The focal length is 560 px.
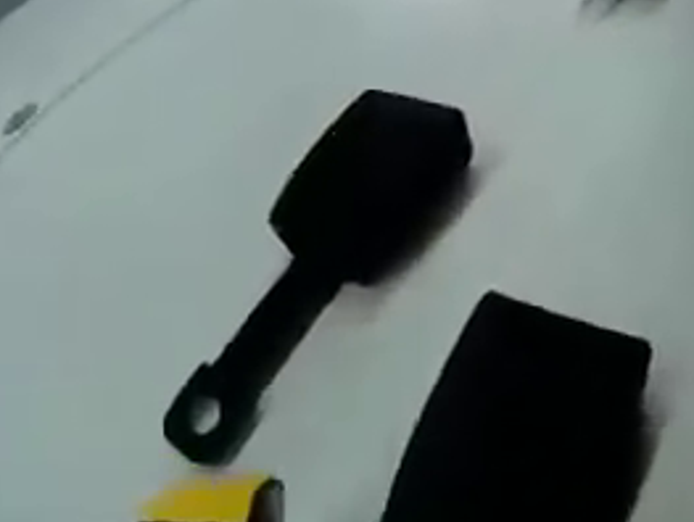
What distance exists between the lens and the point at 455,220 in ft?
0.671

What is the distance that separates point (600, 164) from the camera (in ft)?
0.663

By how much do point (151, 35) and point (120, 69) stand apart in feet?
0.156

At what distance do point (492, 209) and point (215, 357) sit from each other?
0.382 ft

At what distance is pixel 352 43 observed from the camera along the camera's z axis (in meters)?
0.313

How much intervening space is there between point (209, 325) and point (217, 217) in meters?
0.056

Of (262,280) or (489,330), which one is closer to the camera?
(489,330)

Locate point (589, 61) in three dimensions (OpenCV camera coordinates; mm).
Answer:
(118, -101, 247)

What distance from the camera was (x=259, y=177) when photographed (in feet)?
0.833

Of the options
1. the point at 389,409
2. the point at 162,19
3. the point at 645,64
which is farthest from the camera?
the point at 162,19

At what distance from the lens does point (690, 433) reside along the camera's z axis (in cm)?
13.0

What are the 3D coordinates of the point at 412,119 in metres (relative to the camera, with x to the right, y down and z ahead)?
(0.023, -0.052, 0.200)

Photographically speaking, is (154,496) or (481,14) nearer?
(154,496)

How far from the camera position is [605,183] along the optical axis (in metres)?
0.195

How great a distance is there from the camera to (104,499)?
174mm

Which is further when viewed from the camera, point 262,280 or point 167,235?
point 167,235

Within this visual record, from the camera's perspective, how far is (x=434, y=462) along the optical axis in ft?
0.412

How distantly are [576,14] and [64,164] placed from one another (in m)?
0.327

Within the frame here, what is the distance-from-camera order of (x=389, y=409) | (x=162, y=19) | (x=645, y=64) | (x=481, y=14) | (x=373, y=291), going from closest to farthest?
(x=389, y=409) < (x=373, y=291) < (x=645, y=64) < (x=481, y=14) < (x=162, y=19)

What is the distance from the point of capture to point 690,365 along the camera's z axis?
0.467 feet

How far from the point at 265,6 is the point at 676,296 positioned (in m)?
0.351

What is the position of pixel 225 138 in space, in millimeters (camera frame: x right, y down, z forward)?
(-66, -61, 283)

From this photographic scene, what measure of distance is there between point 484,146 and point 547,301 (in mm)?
83
